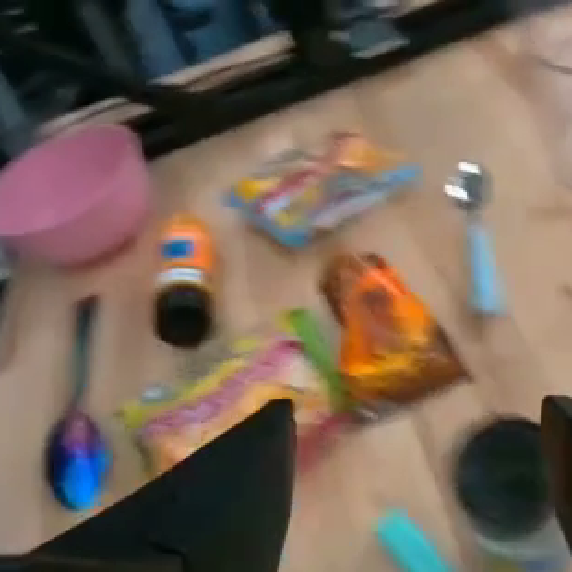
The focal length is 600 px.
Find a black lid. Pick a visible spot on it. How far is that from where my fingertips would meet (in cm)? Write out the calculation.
Where the fingertips would meet: pixel (433, 431), depth: about 10.9 cm
Black lid: pixel (183, 301), depth: about 42.8 cm
Ahead = object depth - fingertip depth = 42.8 - 10.9 = 31.9 cm
Right of the fingertips: about -14.7 cm
Down from the fingertips: about -3.8 cm
Distance = sqrt(ahead^2 + right^2 + down^2) = sqrt(31.9^2 + (-14.7)^2 + (-3.8)^2) = 35.3 cm
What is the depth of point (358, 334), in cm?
40.1
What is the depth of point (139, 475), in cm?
39.2
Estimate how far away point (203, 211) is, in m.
0.563
